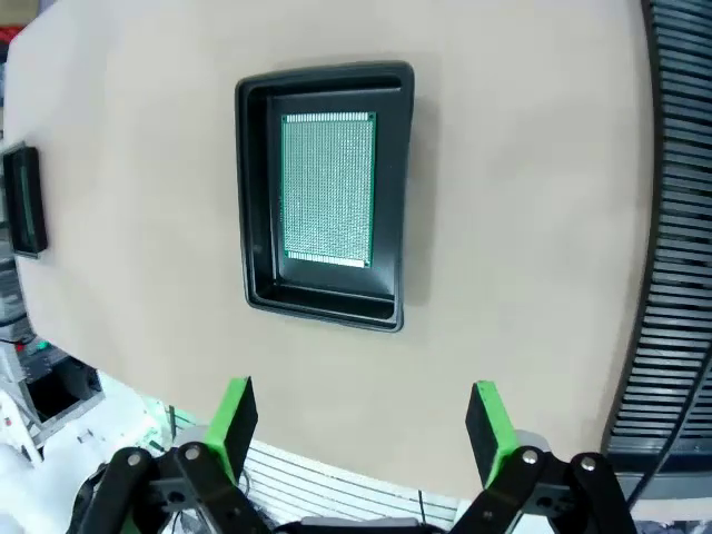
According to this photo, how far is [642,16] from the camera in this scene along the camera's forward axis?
181 mm

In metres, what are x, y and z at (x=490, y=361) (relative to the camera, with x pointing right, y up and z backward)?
(0.107, -0.066, -0.300)

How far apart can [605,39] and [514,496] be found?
0.926 feet

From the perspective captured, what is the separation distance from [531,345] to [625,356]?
0.264 ft

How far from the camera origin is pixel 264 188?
316 mm

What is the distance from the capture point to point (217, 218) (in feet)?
1.172

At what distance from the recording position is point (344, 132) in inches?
11.30

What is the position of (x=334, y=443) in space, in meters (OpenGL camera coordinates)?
(-0.022, -0.170, -0.385)

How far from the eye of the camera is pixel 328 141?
0.962ft

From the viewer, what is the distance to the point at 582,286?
0.845ft

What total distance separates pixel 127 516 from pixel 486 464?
0.328 feet

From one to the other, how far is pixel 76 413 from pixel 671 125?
7.451 ft

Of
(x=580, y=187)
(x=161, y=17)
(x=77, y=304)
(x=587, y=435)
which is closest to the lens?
(x=580, y=187)

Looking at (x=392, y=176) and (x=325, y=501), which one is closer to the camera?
(x=392, y=176)

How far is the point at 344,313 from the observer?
30.6 centimetres

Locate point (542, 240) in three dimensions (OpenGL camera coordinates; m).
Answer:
(0.132, 0.026, -0.260)

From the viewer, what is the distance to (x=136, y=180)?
1.262 ft

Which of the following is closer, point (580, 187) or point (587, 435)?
point (580, 187)

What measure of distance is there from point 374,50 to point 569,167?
0.164 m

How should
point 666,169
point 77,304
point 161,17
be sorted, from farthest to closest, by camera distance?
1. point 77,304
2. point 161,17
3. point 666,169

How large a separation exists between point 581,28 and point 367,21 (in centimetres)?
15.7

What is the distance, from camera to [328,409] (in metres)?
0.374

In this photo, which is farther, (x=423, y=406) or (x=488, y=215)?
(x=423, y=406)
